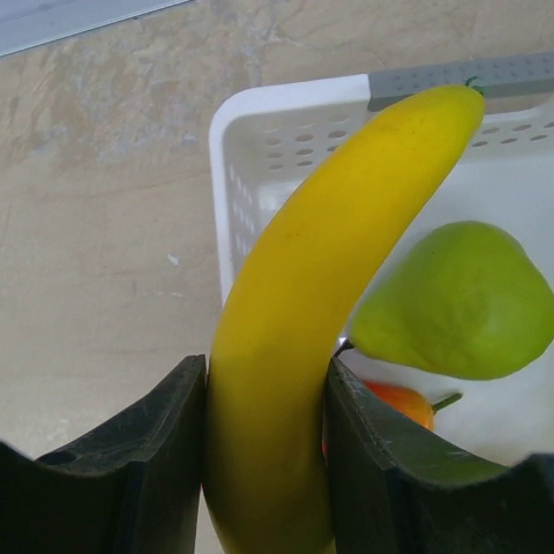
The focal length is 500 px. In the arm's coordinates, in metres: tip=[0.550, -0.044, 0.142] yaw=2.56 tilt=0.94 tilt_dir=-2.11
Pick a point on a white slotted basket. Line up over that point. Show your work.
White slotted basket: pixel (294, 98)
Going straight down, the gripper lands at: (267, 372)
Gap right in the picture ≈ 0.008 m
Gap up in the picture ≈ 0.104 m
Picture right, in the arm's axes = (cos(yaw), sin(yaw)) = (cos(2.56), sin(2.56)) = (-0.836, 0.549)
Picture up, in the arm's axes = (-sin(yaw), cos(yaw)) = (-0.549, -0.836)
Move = gap right × picture right + gap up × picture up = 0.008 × (-0.836, 0.549) + 0.104 × (-0.549, -0.836) = (-0.064, -0.083) m
Target = tip + move = (0.550, -0.044) + (-0.064, -0.083) = (0.486, -0.127) m
Distance to move = √((-0.064)² + (-0.083)²) = 0.105 m
Lined up before moving (within 0.02 m)? 0.105 ≥ 0.02, so no
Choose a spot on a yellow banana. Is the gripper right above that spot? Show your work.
Yellow banana: pixel (319, 289)
Going straight down, the gripper lands at: (267, 372)
Gap right in the picture ≈ 0.015 m
Gap up in the picture ≈ 0.019 m
Picture right, in the arm's axes = (cos(yaw), sin(yaw)) = (cos(2.56), sin(2.56)) = (-0.836, 0.549)
Picture up, in the arm's axes = (-sin(yaw), cos(yaw)) = (-0.549, -0.836)
Move = gap right × picture right + gap up × picture up = 0.015 × (-0.836, 0.549) + 0.019 × (-0.549, -0.836) = (-0.023, -0.008) m
Target = tip + move = (0.550, -0.044) + (-0.023, -0.008) = (0.527, -0.052) m
Distance to move = √((-0.023)² + (-0.008)²) = 0.024 m
Lined up (within 0.02 m)? 0.024 ≥ 0.02, so no
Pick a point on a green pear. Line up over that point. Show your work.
Green pear: pixel (456, 302)
Going straight down, the gripper lands at: (267, 372)
Gap right in the picture ≈ 0.074 m
Gap up in the picture ≈ 0.024 m
Picture right, in the arm's axes = (cos(yaw), sin(yaw)) = (cos(2.56), sin(2.56)) = (-0.836, 0.549)
Picture up, in the arm's axes = (-sin(yaw), cos(yaw)) = (-0.549, -0.836)
Move = gap right × picture right + gap up × picture up = 0.074 × (-0.836, 0.549) + 0.024 × (-0.549, -0.836) = (-0.075, 0.021) m
Target = tip + move = (0.550, -0.044) + (-0.075, 0.021) = (0.475, -0.023) m
Distance to move = √((-0.075)² + 0.021²) = 0.078 m
Lined up before moving (within 0.02 m)? 0.078 ≥ 0.02, so no
